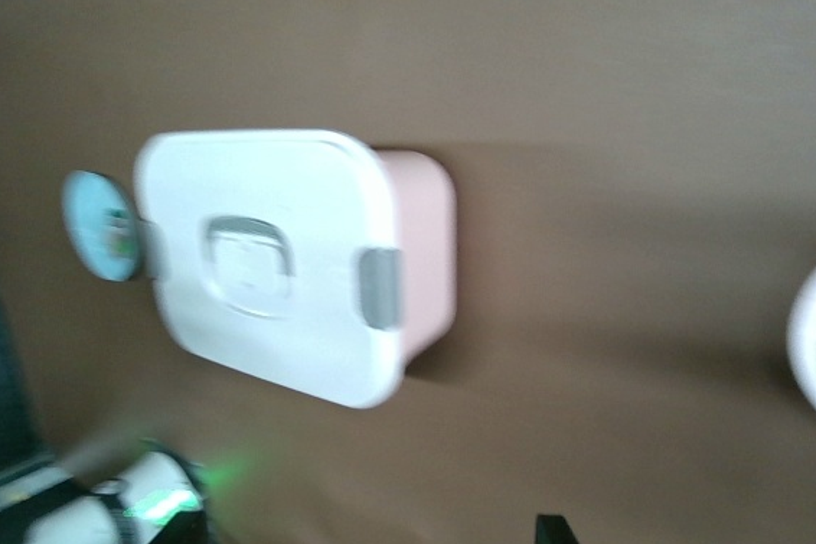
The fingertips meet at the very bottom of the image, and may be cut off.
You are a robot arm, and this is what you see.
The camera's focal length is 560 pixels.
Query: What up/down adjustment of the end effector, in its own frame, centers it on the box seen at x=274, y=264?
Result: 73 mm up
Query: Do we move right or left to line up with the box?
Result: Left
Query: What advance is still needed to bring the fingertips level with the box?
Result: Around 354 mm
